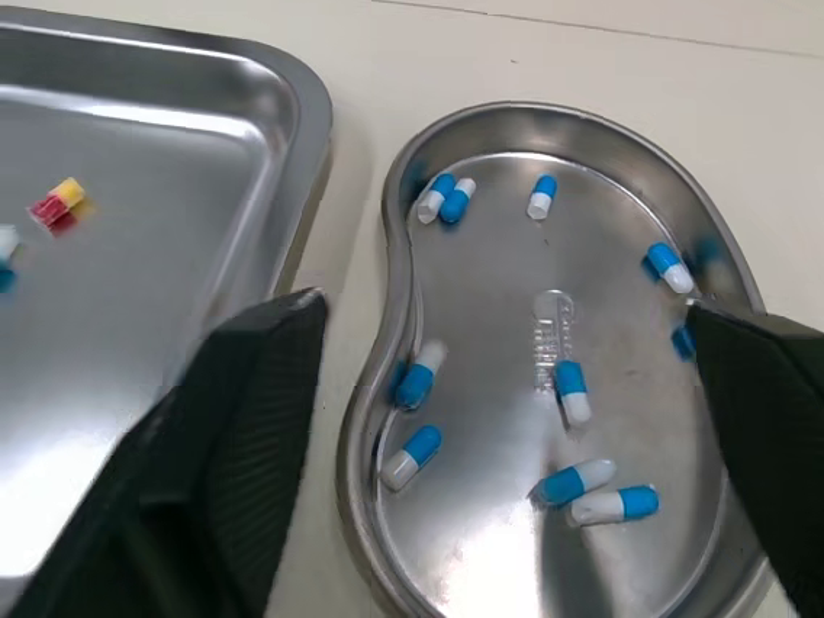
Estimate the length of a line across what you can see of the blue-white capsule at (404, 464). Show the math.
True size ≈ 1.9 cm
Edges: (385, 484), (438, 430)
Size in the image = √((438 − 385)² + (484 − 430)²) = 76 px
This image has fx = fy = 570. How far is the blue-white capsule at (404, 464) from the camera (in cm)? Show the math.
Distance = focal length × true size / size in the image = 570 × 1.9 / 76 = 14.2 cm
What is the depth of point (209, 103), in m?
0.22
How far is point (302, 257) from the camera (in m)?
0.19
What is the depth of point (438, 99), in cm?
24.1
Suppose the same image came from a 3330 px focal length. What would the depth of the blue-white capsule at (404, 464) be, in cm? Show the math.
Distance = focal length × true size / size in the image = 3330 × 1.9 / 76 = 83.2 cm
